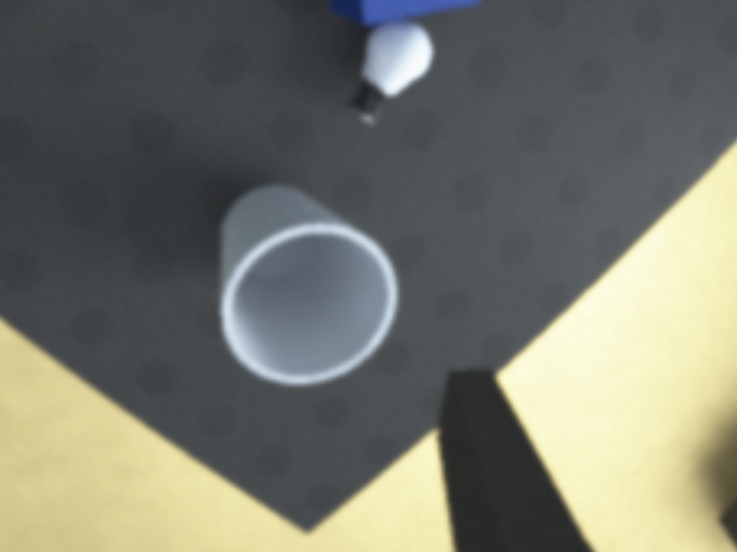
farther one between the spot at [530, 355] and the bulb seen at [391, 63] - the spot at [530, 355]
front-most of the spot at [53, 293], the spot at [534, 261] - the spot at [53, 293]
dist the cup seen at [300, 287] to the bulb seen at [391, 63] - 12.1 centimeters
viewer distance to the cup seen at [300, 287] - 38.8 centimeters
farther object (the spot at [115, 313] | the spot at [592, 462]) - the spot at [592, 462]
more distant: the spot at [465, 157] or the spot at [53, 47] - the spot at [465, 157]
